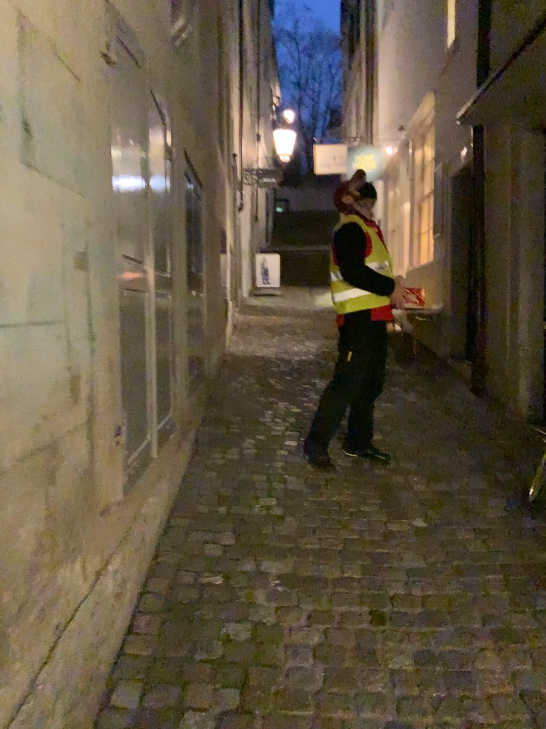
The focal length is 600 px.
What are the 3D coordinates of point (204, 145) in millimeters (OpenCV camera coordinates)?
(-475, -1494, 4270)

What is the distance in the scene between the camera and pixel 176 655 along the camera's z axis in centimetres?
187

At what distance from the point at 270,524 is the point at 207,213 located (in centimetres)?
249

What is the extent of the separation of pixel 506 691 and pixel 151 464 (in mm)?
1485

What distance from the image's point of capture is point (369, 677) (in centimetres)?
182

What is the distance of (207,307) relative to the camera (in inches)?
177

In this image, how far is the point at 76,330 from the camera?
5.10 ft

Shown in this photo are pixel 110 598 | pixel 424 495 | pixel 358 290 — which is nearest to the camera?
pixel 110 598

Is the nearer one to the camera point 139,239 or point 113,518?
point 113,518

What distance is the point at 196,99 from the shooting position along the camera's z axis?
3994 millimetres

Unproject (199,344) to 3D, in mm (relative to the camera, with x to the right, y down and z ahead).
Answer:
(-525, -86, 4348)

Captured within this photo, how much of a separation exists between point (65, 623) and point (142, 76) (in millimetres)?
1876

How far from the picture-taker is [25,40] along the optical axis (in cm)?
123

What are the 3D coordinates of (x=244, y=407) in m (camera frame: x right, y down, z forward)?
(-0.21, 0.39, 4.70)

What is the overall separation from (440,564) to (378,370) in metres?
1.38

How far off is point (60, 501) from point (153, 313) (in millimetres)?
1192

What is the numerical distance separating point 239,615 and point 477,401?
3.36 meters

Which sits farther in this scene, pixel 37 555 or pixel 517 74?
pixel 517 74

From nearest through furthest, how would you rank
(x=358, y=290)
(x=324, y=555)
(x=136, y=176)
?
(x=136, y=176) → (x=324, y=555) → (x=358, y=290)

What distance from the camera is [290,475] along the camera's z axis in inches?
134

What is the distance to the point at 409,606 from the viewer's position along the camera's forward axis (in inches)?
86.1

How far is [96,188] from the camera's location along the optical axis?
5.66 ft

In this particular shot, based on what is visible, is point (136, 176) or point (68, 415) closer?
point (68, 415)
